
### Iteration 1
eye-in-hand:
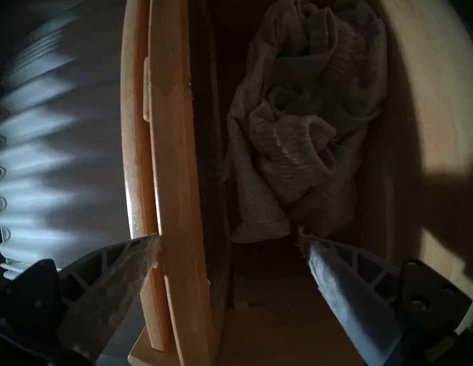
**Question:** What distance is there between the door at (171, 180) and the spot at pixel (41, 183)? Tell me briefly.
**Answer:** Straight line: 58.6 inches.

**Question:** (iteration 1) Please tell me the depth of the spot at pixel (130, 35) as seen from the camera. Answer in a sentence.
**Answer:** It's 4.4 inches away.


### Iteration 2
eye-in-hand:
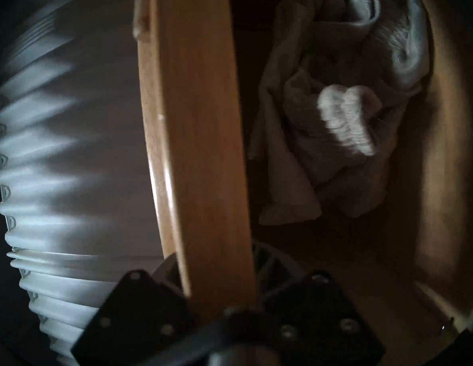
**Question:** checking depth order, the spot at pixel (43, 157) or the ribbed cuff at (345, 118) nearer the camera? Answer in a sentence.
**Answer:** The closer one is the ribbed cuff at (345, 118).

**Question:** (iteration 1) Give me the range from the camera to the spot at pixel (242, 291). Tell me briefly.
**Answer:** Approximately 8.2 inches.

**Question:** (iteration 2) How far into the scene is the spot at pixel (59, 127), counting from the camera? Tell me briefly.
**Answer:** About 37.2 inches from the camera.

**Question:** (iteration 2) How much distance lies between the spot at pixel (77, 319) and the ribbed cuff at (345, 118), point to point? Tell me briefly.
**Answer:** Approximately 71.1 inches.

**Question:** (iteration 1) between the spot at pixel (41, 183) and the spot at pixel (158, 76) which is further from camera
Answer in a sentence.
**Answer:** That's the spot at pixel (41, 183).

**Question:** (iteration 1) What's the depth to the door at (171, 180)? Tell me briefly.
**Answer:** Approximately 4.0 inches.

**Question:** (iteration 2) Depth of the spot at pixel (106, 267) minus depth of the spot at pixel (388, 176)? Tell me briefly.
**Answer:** Close to 32.3 inches.

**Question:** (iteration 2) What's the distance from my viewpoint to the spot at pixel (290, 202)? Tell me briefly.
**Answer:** Depth: 6.1 inches.

